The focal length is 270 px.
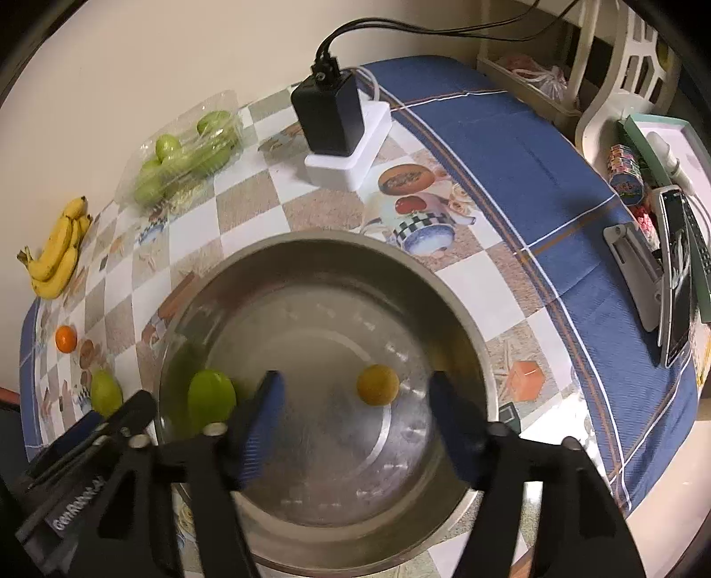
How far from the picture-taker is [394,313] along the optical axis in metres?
0.184

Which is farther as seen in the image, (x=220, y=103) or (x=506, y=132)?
(x=220, y=103)

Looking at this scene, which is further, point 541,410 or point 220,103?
point 220,103

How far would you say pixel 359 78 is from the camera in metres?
0.299

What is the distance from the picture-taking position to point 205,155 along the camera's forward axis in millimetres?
236

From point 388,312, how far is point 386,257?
39 mm

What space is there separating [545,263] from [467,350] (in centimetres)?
11.3

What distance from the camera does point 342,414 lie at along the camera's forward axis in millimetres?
171

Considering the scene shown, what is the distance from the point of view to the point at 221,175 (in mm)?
265

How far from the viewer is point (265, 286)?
19.9cm

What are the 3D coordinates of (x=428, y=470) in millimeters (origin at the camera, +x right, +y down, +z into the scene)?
(48, 108, 150)

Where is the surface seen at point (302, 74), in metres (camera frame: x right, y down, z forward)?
(-0.081, -0.364, 0.307)

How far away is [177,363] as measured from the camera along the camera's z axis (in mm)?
175

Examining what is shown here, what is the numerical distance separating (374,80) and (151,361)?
1.388 feet

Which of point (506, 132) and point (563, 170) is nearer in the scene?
point (563, 170)

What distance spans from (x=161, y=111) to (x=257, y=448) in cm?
47.2

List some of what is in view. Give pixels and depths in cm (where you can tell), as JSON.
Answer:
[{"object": "green mango", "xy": [105, 391]}, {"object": "white block", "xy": [342, 170], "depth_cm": 20.5}, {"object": "small yellow-orange fruit", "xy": [378, 385], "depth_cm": 15.4}, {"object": "green fruit", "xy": [211, 398], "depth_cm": 15.7}, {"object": "stand", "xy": [635, 280]}, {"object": "steel bowl", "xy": [462, 356], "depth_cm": 15.2}]

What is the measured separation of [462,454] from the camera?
0.070 m
